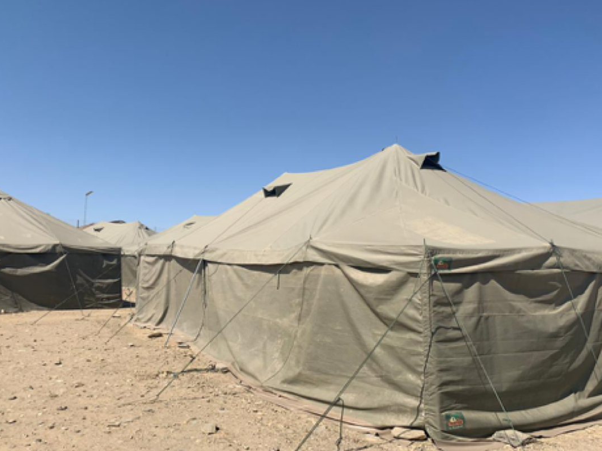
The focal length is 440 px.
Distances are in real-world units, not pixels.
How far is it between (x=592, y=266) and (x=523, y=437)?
255 cm

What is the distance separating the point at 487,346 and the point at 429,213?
6.91ft

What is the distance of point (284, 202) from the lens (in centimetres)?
977

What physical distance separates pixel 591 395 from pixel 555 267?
5.75ft

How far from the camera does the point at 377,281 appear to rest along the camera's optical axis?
5.51 m

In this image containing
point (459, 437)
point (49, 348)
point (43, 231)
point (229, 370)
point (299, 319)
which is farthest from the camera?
point (43, 231)

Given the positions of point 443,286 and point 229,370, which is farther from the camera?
point 229,370

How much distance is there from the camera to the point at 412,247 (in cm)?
524

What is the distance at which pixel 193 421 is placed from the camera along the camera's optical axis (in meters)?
5.33

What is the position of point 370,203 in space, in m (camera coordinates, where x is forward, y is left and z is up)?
(7.19, -1.12, 0.35)

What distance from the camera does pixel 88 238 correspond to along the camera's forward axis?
1676cm

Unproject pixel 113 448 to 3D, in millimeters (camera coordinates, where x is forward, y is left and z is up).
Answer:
(4560, 1929, -2298)

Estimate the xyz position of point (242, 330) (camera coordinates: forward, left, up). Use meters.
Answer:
(7.70, 1.02, -1.82)

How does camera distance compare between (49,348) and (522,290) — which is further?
(49,348)

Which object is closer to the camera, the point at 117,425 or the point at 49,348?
the point at 117,425

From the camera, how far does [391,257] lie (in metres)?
5.36

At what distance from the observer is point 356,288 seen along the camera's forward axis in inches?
224

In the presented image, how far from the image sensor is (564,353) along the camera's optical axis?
5.55m

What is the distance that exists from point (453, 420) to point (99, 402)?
176 inches

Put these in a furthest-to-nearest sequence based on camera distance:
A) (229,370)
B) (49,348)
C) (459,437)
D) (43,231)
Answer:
(43,231)
(49,348)
(229,370)
(459,437)

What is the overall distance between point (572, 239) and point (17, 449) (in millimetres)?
7502

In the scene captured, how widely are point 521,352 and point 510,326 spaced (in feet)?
1.09

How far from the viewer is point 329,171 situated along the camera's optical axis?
34.3 feet
